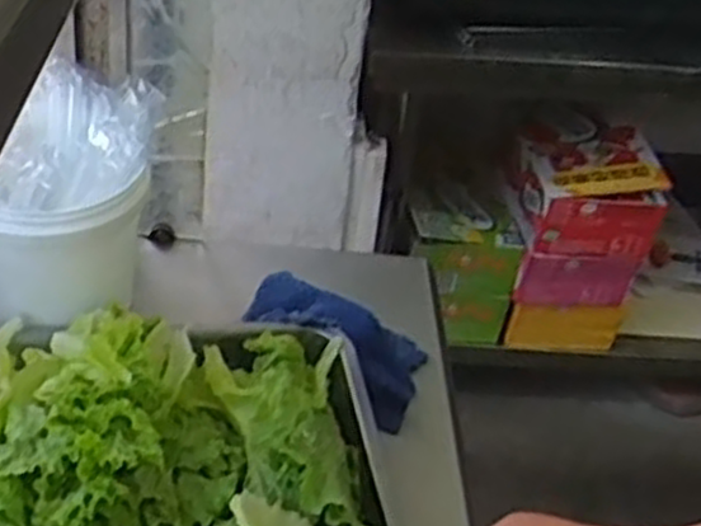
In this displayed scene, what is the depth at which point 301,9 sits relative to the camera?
1302mm

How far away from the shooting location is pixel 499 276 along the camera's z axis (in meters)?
1.817

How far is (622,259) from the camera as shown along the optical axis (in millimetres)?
1813

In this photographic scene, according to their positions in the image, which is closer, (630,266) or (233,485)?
(233,485)

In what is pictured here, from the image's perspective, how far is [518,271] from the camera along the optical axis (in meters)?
1.803

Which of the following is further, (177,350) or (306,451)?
(177,350)

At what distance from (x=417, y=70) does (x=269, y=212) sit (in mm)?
313

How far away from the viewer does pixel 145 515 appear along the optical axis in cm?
59.8

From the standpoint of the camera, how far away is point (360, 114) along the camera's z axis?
147.2cm

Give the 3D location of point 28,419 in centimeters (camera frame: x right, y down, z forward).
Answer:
(-22.0, 10.7, 63.3)

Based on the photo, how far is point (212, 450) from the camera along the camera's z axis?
2.118ft

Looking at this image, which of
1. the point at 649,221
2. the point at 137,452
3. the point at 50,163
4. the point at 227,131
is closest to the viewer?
the point at 137,452

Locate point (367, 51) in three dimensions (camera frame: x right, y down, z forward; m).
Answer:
(0.023, -0.309, 1.413)

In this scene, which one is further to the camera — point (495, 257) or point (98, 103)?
point (495, 257)

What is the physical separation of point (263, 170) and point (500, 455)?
0.697 metres

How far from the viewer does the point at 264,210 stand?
1.482 metres

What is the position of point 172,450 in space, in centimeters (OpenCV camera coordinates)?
(-12.1, 12.7, 63.8)

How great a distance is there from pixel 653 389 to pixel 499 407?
314 mm

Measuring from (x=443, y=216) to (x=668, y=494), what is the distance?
2.049 feet

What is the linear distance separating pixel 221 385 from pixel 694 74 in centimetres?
110.4

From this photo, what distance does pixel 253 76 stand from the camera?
135.2 centimetres

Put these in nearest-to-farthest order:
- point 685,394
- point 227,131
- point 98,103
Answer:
point 98,103 → point 227,131 → point 685,394

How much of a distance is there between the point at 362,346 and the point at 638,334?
4.499ft
